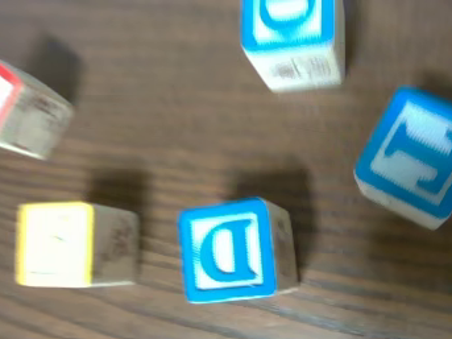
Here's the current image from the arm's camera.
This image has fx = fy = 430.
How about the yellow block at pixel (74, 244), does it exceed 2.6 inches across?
no
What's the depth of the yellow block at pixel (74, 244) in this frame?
6.0 inches
